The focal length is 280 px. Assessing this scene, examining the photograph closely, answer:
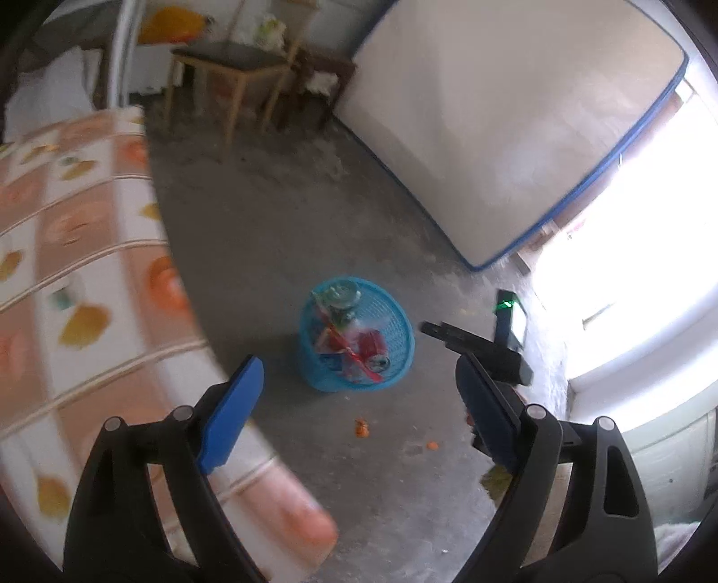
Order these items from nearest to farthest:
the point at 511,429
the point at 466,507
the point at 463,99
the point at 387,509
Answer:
1. the point at 511,429
2. the point at 387,509
3. the point at 466,507
4. the point at 463,99

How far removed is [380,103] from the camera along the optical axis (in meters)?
1.297

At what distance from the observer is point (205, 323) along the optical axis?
607mm

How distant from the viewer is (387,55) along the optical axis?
3.816 ft

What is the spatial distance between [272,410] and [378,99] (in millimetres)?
1552

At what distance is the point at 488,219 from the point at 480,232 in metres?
0.078

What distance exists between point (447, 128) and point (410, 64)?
1.482 feet

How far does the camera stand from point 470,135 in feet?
3.509

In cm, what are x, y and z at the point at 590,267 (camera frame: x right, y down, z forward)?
(209.0, -16.9, 186.1)

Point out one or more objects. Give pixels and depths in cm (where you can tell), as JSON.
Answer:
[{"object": "mattress", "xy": [494, 121], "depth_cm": 97.2}, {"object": "fruit-print cloth", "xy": [85, 251]}, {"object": "basket", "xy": [395, 314], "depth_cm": 63.8}]

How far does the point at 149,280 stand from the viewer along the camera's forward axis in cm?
16.1

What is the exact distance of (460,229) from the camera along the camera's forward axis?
4.158 ft

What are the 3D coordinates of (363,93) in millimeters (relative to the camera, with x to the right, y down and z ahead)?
(16, -1141, 1342)

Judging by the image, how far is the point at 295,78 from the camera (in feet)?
3.186

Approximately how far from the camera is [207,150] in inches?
35.78

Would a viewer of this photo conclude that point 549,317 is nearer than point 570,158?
No

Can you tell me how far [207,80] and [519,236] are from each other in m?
1.637
